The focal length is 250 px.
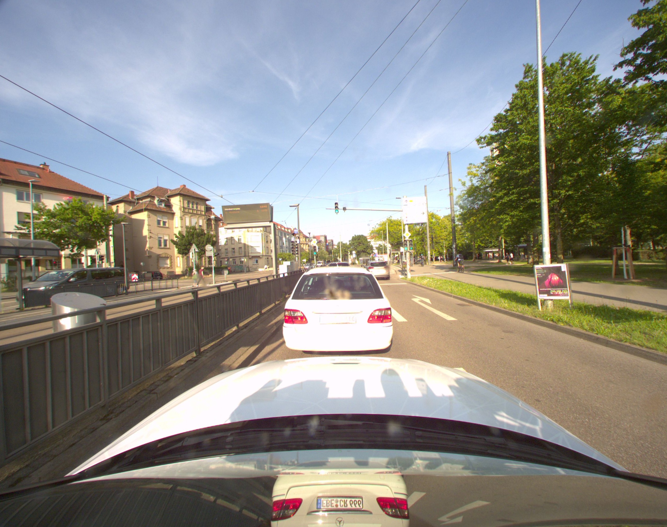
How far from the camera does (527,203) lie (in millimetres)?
14516

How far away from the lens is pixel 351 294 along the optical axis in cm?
368

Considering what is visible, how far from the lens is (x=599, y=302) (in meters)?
6.62

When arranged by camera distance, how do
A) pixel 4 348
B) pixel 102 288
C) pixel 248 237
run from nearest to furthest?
pixel 4 348
pixel 102 288
pixel 248 237

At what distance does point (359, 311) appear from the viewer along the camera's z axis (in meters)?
3.57

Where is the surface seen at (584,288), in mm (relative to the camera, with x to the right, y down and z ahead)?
(8860, 954, 8973)

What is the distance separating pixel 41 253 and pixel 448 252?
275ft

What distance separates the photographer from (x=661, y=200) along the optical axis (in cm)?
844

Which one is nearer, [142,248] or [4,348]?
[4,348]

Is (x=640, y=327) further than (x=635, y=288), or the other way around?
(x=635, y=288)

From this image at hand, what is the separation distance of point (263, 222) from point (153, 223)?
47.7 meters

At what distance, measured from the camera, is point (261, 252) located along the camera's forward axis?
248 ft

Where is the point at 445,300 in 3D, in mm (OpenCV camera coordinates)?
(4141, 1458, 9672)

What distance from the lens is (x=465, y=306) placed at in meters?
8.43

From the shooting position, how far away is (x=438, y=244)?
67.8 metres

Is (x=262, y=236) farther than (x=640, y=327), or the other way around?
(x=262, y=236)

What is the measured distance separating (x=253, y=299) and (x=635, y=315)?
8.33 metres

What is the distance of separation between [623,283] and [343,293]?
40.0 feet

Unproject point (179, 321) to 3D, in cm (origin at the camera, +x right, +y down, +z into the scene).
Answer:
(-209, 77, 329)

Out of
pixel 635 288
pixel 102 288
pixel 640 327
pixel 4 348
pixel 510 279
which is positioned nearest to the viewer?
pixel 640 327

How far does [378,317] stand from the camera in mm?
3661

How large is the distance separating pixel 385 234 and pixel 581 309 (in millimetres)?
65608

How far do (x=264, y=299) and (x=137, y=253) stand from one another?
51382 millimetres
